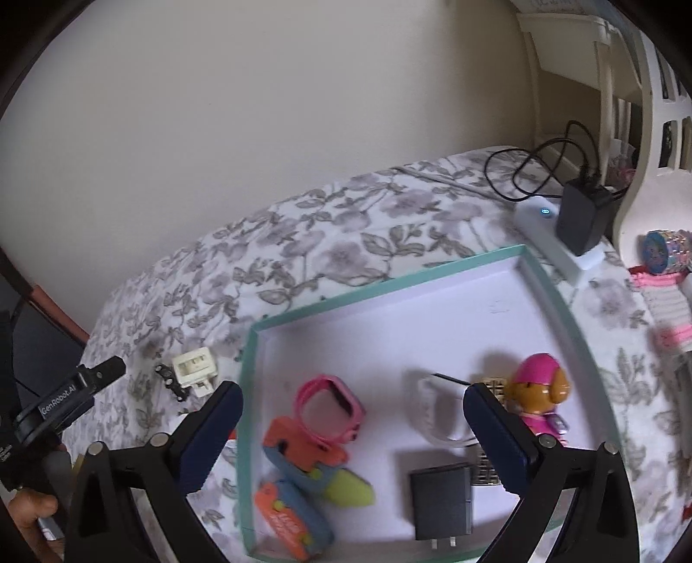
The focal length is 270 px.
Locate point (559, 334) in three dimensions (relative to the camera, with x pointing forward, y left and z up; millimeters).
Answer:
(174, -177, -25)

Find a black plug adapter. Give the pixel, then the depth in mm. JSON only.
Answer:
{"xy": [441, 503], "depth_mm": 123}

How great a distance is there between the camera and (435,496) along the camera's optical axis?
127 mm

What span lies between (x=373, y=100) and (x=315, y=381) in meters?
0.44

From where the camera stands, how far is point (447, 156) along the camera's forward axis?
390mm

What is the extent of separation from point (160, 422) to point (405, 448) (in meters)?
0.32

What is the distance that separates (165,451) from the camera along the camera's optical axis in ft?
0.18

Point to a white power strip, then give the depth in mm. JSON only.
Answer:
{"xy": [549, 236], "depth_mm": 207}

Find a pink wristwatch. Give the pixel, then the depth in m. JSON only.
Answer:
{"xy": [331, 405], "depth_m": 0.216}

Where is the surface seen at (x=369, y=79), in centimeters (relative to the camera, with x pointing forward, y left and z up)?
(32.4, -3.0, 37.6)

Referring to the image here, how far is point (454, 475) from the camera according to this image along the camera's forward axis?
0.13 metres

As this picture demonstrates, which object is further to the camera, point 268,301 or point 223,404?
point 268,301

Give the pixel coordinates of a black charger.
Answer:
(582, 219)

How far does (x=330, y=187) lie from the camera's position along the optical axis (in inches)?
17.32

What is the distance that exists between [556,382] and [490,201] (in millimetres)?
257

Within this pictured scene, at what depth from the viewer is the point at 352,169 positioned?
1.452ft

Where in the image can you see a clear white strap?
(433,412)

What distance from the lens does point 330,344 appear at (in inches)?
9.94

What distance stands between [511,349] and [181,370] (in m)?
0.34

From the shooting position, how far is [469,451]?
0.16 metres

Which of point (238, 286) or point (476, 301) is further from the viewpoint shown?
point (238, 286)

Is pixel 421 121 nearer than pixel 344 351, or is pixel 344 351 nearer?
pixel 344 351
